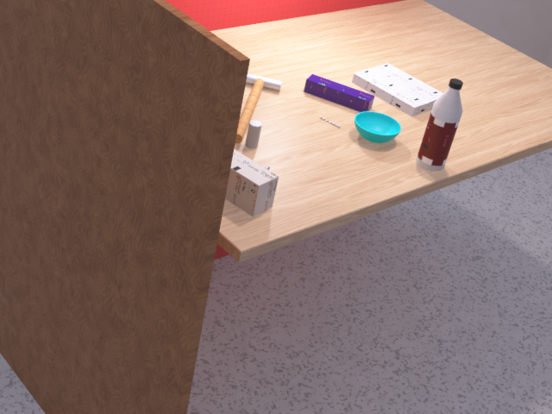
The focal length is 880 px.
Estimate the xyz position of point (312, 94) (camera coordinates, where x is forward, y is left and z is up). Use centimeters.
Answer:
(229.8, -9.5, 29.3)

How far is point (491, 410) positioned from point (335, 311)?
0.603m

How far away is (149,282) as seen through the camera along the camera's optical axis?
179.2 centimetres

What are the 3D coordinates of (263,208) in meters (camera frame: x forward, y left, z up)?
(1.805, 0.026, -0.003)

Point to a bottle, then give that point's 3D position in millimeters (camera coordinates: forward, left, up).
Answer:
[441, 128], at (2019, -378, 178)

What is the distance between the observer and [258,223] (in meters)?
1.772

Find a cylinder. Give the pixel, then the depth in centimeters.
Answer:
[253, 134], 199.2 centimeters

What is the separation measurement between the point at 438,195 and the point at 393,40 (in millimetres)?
1197

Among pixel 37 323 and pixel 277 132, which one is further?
pixel 37 323

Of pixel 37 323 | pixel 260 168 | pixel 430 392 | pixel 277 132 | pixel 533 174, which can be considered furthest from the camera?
pixel 533 174

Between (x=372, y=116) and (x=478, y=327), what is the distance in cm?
118.8

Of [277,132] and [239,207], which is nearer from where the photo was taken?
[239,207]

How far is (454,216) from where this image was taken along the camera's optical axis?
11.971ft

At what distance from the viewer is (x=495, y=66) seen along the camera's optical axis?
2.687 m

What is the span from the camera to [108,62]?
169.9 centimetres

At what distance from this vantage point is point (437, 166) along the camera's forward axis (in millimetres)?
2074

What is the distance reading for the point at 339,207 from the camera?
1877 millimetres

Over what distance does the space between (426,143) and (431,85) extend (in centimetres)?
47.8

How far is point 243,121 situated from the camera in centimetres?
206.2
